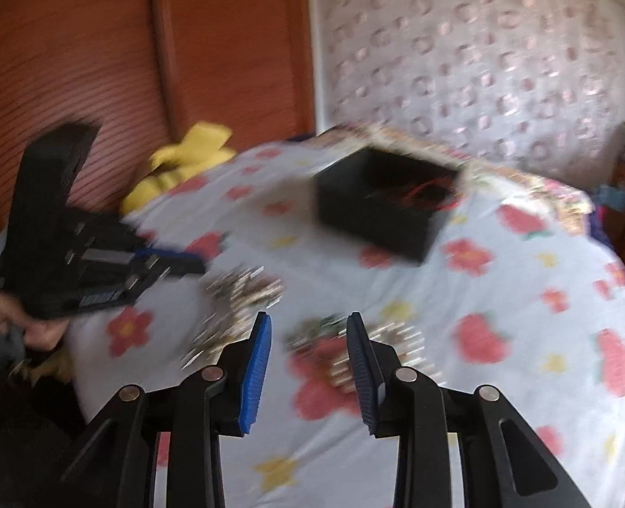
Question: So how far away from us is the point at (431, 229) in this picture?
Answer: ~219 millimetres

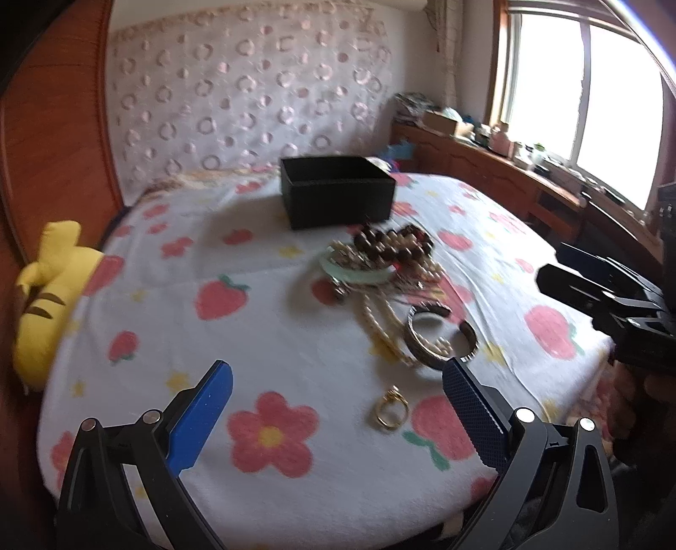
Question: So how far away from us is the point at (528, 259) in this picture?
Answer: ~294 millimetres

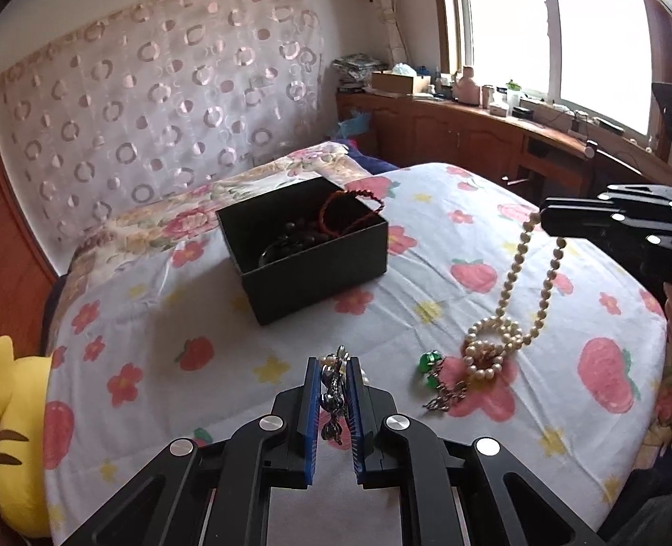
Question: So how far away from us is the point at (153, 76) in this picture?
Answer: ~1263 millimetres

